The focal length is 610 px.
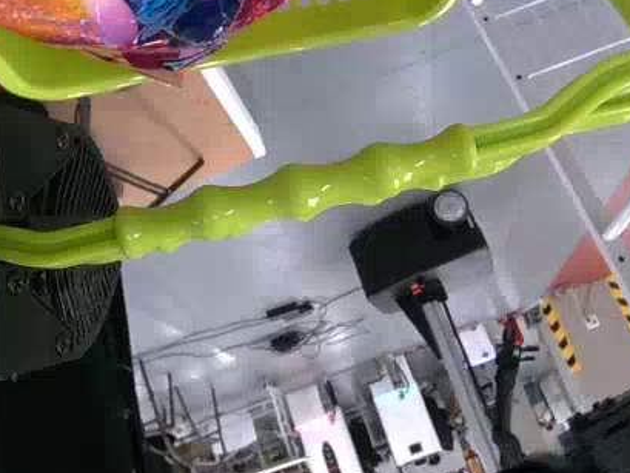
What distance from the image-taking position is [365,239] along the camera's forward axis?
2.708 metres

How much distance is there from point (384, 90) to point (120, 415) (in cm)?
122.1

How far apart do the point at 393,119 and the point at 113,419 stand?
1.328 metres

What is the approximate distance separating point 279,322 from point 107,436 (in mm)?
2577

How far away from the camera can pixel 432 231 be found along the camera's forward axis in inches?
102.18

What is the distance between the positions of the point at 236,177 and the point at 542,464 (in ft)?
5.993

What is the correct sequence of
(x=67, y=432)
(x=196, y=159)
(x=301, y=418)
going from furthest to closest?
1. (x=301, y=418)
2. (x=196, y=159)
3. (x=67, y=432)

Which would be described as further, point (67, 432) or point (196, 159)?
point (196, 159)

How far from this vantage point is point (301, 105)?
6.006 feet

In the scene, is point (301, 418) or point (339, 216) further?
point (301, 418)

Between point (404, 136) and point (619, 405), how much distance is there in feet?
6.270

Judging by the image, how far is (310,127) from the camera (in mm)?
1948

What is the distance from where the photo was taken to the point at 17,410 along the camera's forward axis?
1.187 meters

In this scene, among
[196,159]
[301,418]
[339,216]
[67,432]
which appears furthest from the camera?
[301,418]

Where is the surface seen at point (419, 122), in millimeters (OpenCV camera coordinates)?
(366, -399, 2113)

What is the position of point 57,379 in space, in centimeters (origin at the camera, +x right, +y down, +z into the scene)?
(-50.1, 28.0, 118.2)

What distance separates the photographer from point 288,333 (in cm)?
399.4

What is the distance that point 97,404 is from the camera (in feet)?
3.829

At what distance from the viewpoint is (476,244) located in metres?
2.524

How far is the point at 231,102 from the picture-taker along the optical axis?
149.4 centimetres

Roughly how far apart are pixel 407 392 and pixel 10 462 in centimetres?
487.9

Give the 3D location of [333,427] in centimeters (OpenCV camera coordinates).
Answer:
(17.4, 178.6, 563.9)
